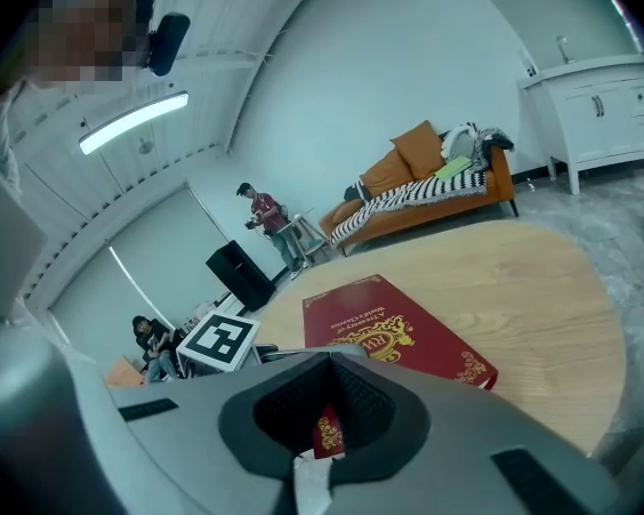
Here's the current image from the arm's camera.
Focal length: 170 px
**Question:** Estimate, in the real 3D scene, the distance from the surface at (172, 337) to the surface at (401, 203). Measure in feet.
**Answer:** 12.0 feet.

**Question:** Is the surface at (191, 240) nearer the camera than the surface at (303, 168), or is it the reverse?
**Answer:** The surface at (303, 168).

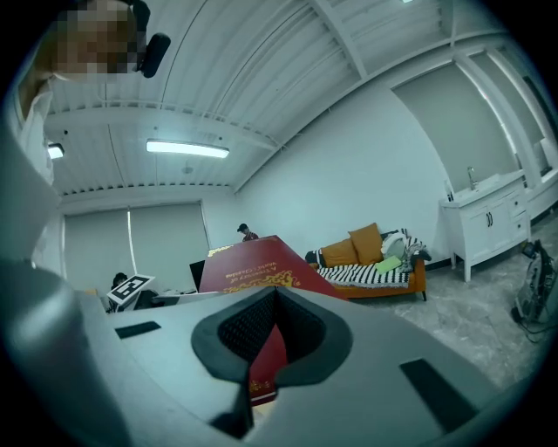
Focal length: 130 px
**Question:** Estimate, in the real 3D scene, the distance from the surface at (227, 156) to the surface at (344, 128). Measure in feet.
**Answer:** 7.6 feet.

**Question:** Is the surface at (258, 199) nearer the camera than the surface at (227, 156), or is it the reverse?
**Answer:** The surface at (227, 156).

